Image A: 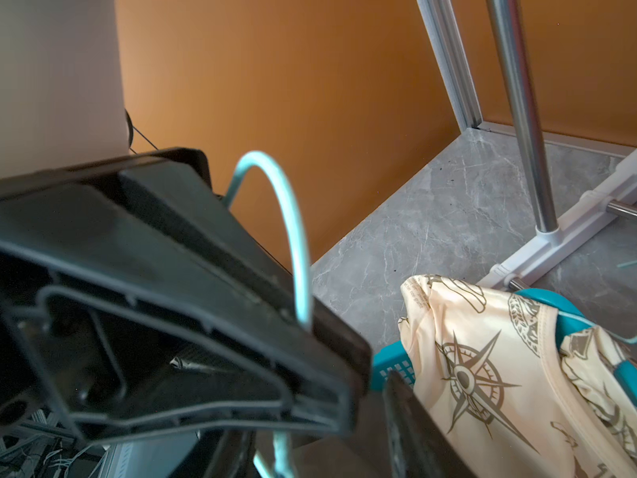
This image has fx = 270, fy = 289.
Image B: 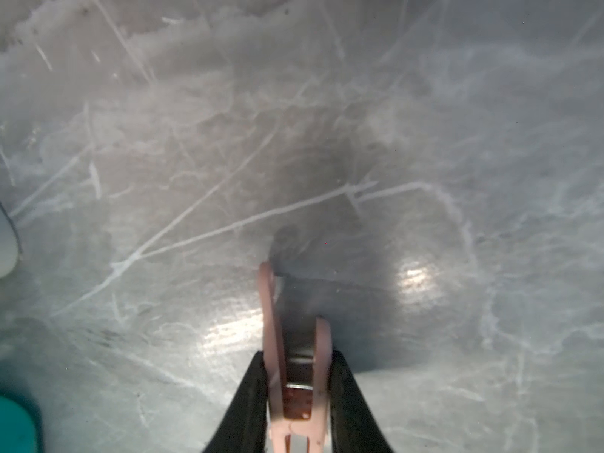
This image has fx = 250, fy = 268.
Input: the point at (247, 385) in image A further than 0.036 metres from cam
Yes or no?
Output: Yes.
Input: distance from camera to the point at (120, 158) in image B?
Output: 0.085 metres.
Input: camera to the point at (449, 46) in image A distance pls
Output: 0.596 metres.
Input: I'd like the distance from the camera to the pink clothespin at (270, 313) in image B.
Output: 0.090 metres.
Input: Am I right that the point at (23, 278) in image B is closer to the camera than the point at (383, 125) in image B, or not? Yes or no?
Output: No.
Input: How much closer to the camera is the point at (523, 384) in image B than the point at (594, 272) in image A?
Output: 0.261 metres.
